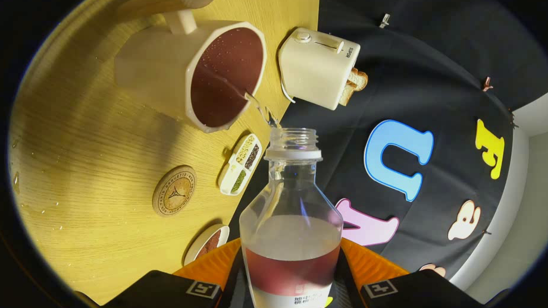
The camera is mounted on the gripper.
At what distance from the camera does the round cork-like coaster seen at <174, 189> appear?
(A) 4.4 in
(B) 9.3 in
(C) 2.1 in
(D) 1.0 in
(B) 9.3 in
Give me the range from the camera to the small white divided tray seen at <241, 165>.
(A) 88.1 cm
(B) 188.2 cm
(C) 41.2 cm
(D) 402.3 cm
(C) 41.2 cm
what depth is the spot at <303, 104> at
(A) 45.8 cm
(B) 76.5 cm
(B) 76.5 cm
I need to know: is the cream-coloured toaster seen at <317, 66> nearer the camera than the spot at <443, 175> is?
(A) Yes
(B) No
(A) Yes
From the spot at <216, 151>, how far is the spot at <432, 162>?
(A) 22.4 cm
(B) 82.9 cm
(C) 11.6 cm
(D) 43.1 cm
(B) 82.9 cm
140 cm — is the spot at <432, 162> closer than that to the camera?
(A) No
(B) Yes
(B) Yes
